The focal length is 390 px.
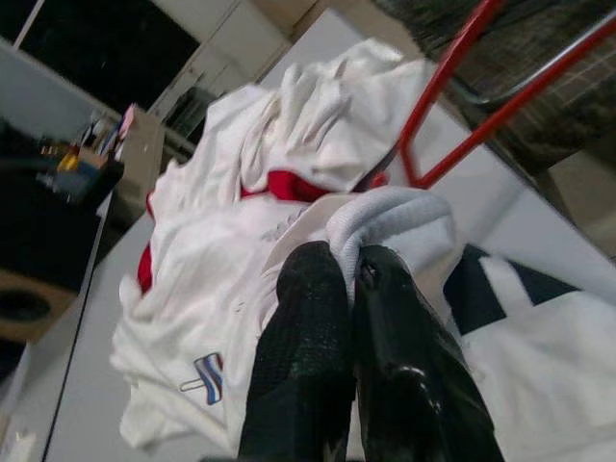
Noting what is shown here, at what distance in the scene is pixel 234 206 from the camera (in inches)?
13.56

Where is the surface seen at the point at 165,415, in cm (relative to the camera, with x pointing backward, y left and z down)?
(-38.7, 14.4, 18.1)

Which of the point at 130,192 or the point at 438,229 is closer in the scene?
the point at 438,229

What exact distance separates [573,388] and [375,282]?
0.148 m

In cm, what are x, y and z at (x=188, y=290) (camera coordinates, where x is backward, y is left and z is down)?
(-33.1, 10.3, 4.9)

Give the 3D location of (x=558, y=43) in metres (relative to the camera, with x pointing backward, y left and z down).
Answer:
(-0.632, -0.404, -0.307)

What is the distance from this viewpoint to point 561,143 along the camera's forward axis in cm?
64.8

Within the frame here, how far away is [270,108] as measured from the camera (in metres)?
0.381

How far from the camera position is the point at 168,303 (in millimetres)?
342

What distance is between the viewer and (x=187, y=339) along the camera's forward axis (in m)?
0.324

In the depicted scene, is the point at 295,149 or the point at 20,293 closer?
the point at 295,149

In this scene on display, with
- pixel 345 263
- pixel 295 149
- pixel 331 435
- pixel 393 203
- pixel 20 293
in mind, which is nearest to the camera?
pixel 331 435

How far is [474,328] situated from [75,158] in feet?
3.817

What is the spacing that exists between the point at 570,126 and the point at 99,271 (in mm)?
902

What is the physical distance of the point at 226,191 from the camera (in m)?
0.398

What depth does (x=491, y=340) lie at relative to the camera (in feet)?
0.615

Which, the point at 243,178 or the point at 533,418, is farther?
the point at 243,178

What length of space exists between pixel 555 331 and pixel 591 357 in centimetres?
1.6

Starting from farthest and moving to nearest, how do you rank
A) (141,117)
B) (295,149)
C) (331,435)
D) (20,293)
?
(141,117) > (20,293) > (295,149) > (331,435)

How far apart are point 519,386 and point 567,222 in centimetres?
10.2

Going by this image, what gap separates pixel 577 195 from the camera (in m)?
0.906

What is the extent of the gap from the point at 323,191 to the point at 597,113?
548 mm

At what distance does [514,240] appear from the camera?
23.6 centimetres
